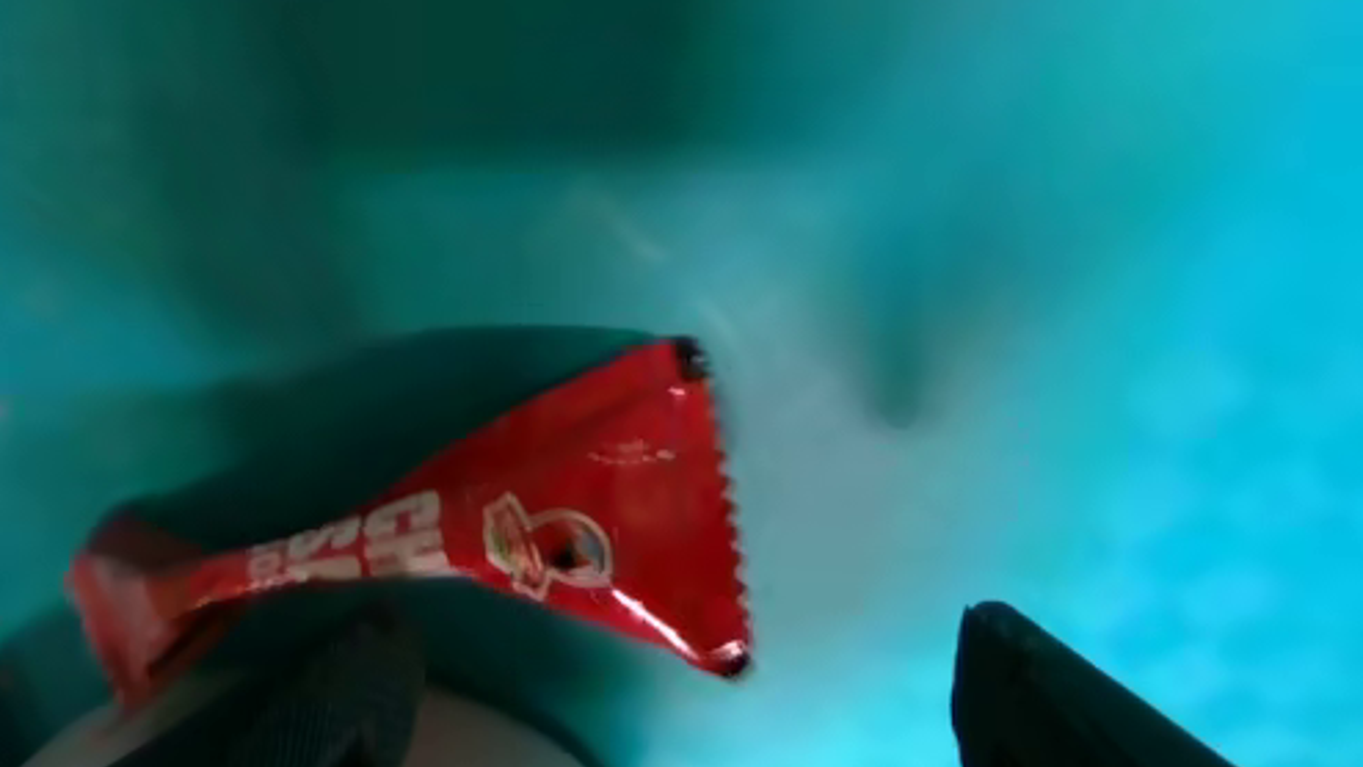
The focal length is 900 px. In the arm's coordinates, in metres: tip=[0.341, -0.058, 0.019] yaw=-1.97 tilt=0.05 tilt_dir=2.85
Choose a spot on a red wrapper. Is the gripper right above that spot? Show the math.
Red wrapper: pixel (566, 509)
Where the gripper would land: (681, 577)
Gap right in the image ≈ -0.013 m
Gap up in the image ≈ 0.010 m
Image right, in the arm's axes = (cos(yaw), sin(yaw)) = (cos(-1.97), sin(-1.97)) = (-0.389, -0.921)
Image up, in the arm's axes = (-sin(yaw), cos(yaw)) = (0.921, -0.389)
Move = gap right · image right + gap up · image up = -0.013 · (-0.389, -0.921) + 0.010 · (0.921, -0.389) = (0.014, 0.008) m
Target = tip + move = (0.341, -0.058) + (0.014, 0.008) = (0.355, -0.050) m
Distance to move = √(0.014² + 0.008²) = 0.016 m
Lined up (within 0.02 m)? 0.016 < 0.02, so yes
